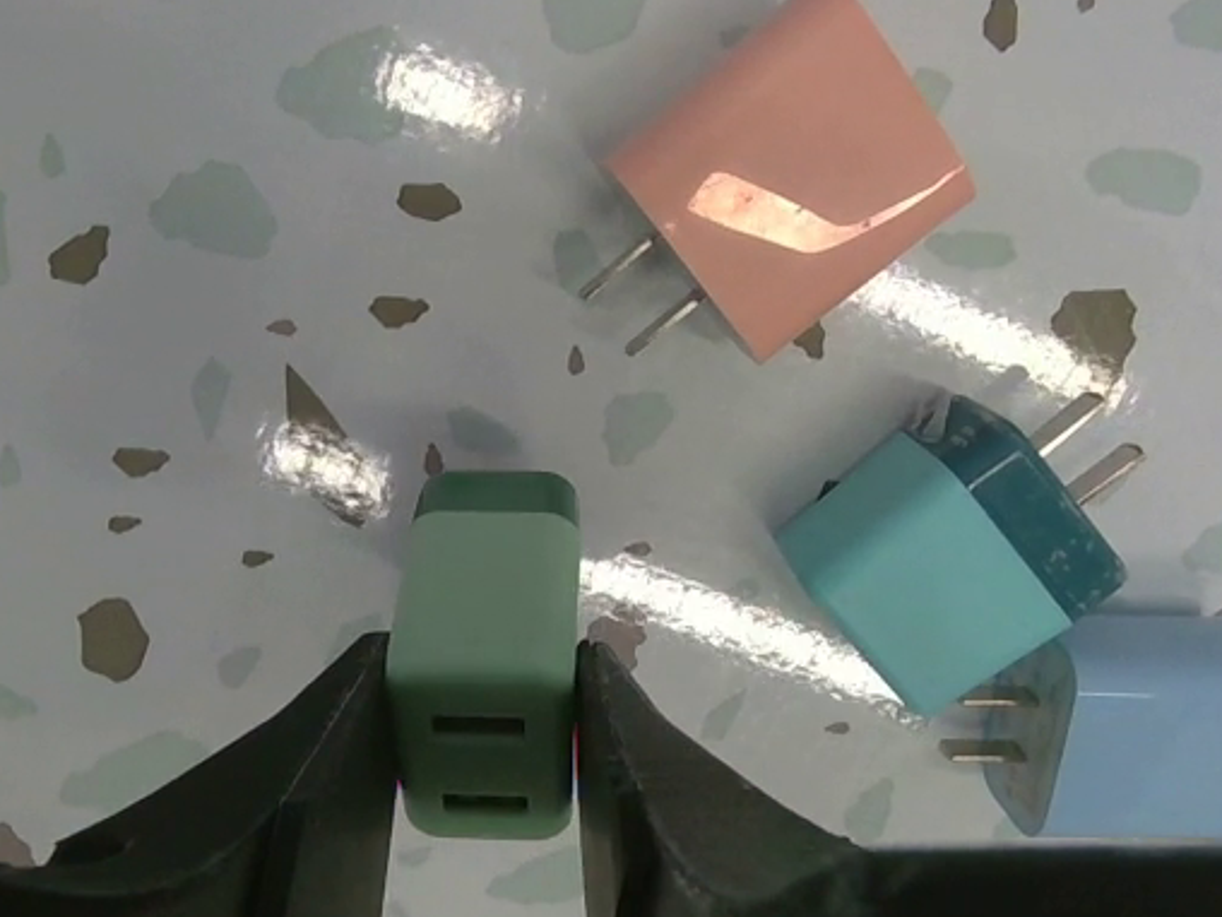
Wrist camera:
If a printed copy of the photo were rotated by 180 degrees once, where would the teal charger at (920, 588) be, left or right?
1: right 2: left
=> 2
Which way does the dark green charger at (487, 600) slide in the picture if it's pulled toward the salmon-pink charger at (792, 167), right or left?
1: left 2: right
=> 2
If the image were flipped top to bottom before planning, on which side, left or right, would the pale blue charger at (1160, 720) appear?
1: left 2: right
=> 2
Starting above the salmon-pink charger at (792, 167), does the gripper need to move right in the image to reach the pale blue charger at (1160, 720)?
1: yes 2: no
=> 1
